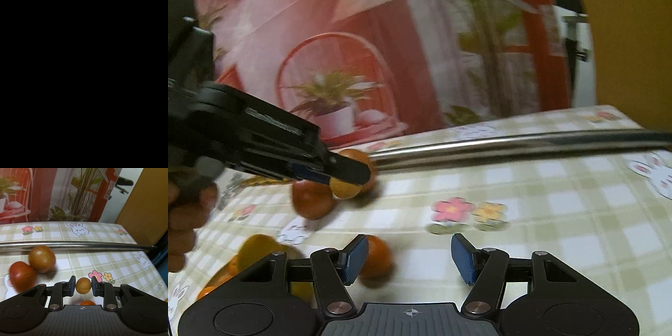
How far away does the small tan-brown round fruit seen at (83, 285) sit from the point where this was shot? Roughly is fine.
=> Its depth is about 13 cm.
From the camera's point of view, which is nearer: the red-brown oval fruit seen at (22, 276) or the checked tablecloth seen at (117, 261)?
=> The red-brown oval fruit is nearer.
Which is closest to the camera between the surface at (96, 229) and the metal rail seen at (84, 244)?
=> The metal rail seen at (84, 244) is nearer the lens.
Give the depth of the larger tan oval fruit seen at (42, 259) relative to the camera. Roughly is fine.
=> Close to 18 cm.
